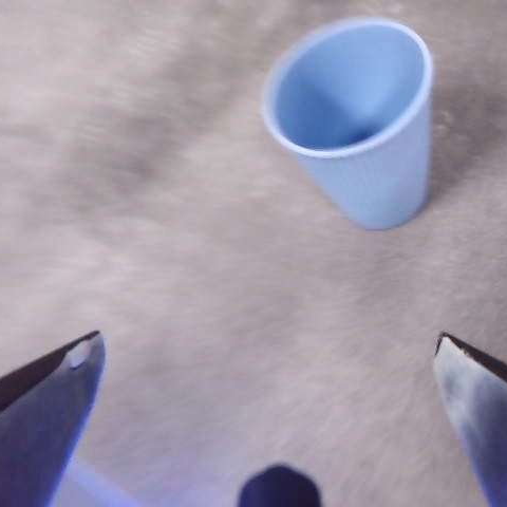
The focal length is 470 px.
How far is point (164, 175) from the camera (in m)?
0.406
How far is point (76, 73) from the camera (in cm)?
52.7
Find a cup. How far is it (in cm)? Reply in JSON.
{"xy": [354, 117], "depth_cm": 29.8}
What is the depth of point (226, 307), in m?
0.330
